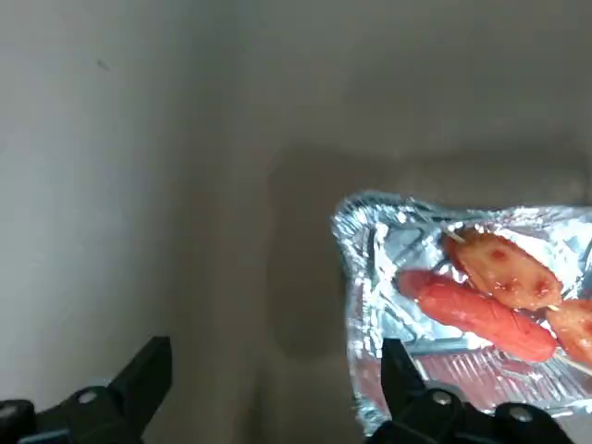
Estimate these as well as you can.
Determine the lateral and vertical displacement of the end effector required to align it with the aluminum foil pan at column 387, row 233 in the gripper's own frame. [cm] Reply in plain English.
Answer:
To center the aluminum foil pan at column 387, row 233 on the tool axis, the gripper moves 6.7 cm right and 3.5 cm up.
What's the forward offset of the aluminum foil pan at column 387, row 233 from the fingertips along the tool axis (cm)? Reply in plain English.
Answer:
The aluminum foil pan at column 387, row 233 is 9.1 cm ahead.
